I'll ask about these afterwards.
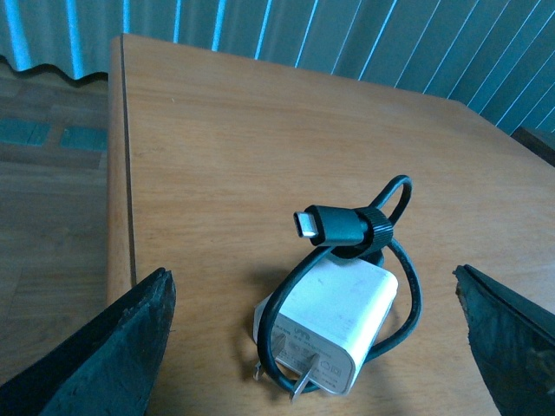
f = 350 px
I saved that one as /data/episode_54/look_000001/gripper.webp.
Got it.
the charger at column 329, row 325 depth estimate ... 4.7 inches
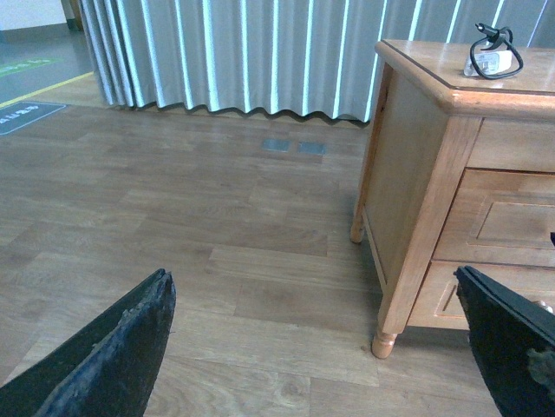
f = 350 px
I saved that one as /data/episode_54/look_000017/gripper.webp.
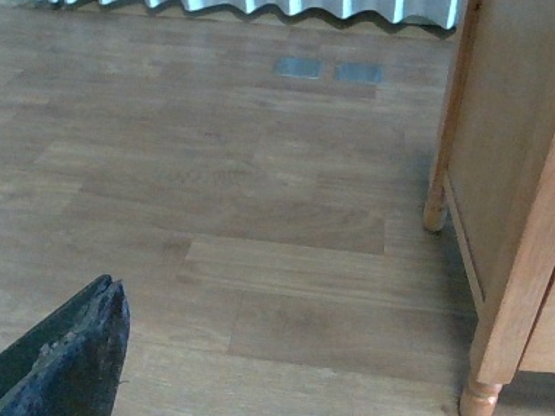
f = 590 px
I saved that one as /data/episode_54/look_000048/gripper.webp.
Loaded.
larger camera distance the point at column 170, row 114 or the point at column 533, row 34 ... the point at column 170, row 114
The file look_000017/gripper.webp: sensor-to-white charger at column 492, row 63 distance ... 16.0 inches
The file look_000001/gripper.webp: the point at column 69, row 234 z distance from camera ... 32.4 inches
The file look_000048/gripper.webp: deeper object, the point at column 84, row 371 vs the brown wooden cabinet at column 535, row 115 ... the brown wooden cabinet at column 535, row 115
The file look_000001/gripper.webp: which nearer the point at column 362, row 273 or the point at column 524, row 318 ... the point at column 524, row 318
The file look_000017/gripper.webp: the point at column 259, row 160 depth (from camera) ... 59.0 inches
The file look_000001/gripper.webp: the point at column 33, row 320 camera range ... 25.1 inches
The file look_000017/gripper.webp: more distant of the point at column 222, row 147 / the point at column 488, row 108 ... the point at column 222, row 147
